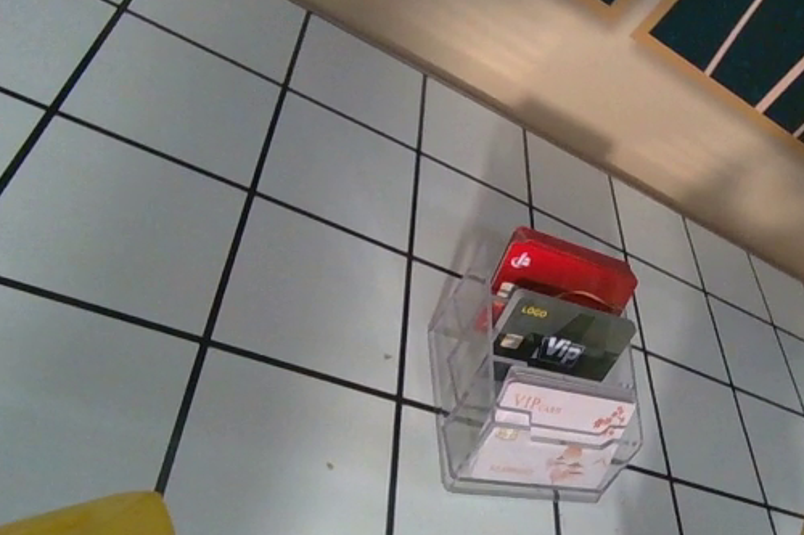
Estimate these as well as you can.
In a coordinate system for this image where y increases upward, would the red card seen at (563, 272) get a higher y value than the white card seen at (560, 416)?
Yes.
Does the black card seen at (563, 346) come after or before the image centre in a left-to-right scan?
After.
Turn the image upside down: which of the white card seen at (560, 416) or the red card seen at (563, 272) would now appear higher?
The white card.
